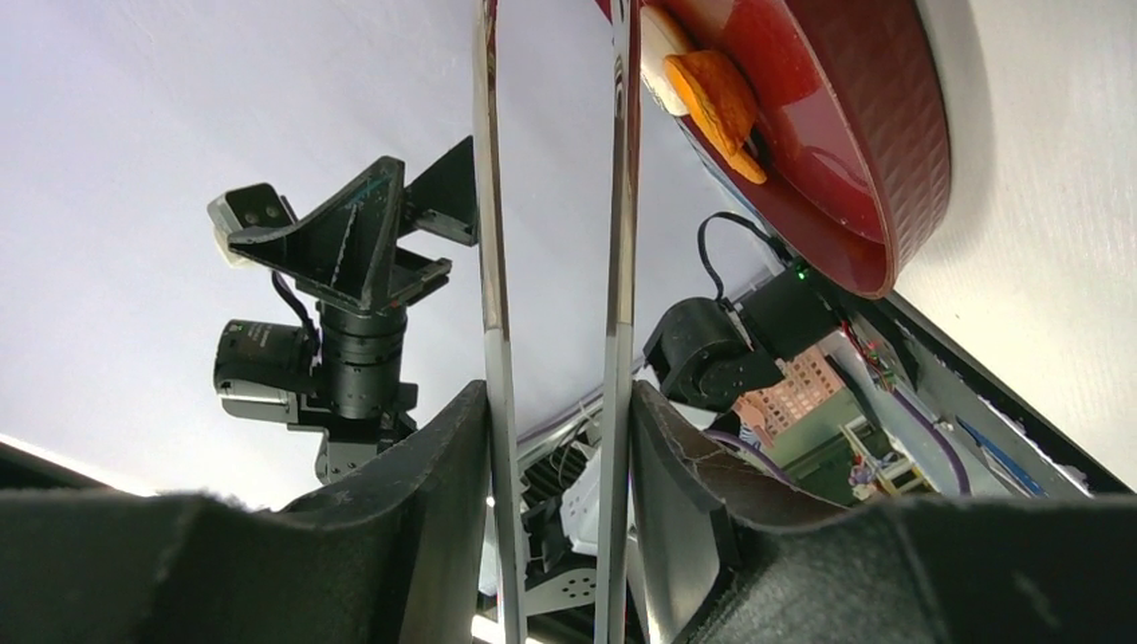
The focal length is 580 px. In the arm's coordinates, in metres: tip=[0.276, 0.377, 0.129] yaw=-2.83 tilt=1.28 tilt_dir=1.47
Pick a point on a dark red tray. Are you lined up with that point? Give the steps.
Dark red tray: pixel (830, 57)
Spot straight below the gripper: (1012, 85)
Error right in the picture ~ -0.026 m
Error up in the picture ~ -0.011 m (measured in the arm's xy plane; from this camera angle, the point appears above the landing spot)
Picture right, in the arm's axes = (cos(yaw), sin(yaw)) = (cos(-2.83), sin(-2.83)) = (-0.952, -0.307)
Picture up, in the arm's axes = (-sin(yaw), cos(yaw)) = (0.307, -0.952)
Move = error right * picture right + error up * picture up = -0.026 * (-0.952, -0.307) + (-0.011) * (0.307, -0.952) = (0.021, 0.018) m
Goal = tip + move = (0.276, 0.377) + (0.021, 0.018) = (0.297, 0.395) m
Length of the move = sqrt(0.021**2 + 0.018**2) = 0.028 m
Lined up (within 0.02 m)? 0.028 >= 0.02, so no
